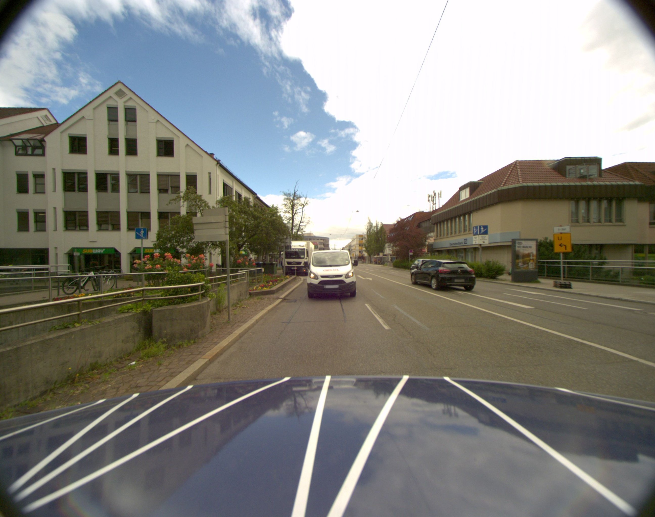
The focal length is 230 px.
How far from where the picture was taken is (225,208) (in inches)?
540

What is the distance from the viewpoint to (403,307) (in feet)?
25.5

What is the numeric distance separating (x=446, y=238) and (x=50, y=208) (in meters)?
42.3

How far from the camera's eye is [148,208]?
20.4 meters

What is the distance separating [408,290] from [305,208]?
31330mm

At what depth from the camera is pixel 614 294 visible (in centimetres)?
977

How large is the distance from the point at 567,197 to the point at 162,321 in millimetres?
30185

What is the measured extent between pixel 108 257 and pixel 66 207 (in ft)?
19.6

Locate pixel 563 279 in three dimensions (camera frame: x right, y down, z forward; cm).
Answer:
(1630, 125, 1595)

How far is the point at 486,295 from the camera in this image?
983cm

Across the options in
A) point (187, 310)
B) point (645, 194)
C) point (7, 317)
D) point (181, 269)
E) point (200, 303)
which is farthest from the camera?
point (645, 194)

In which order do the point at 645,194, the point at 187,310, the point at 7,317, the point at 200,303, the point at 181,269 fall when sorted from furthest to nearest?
the point at 645,194, the point at 181,269, the point at 7,317, the point at 200,303, the point at 187,310

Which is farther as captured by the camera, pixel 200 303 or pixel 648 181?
pixel 648 181

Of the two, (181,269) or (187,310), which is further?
(181,269)

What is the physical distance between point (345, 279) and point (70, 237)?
25332 millimetres

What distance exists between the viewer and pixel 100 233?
19998 mm

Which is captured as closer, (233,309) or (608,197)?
(233,309)

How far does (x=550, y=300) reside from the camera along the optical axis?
353 inches

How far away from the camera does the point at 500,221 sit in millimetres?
22133

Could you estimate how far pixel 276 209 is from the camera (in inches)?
921

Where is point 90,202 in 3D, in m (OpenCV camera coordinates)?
(-20.53, -5.04, 19.80)

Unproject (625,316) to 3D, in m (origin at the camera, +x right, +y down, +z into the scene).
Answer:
(8.15, 1.53, 6.31)

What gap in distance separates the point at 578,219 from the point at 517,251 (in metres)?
14.4
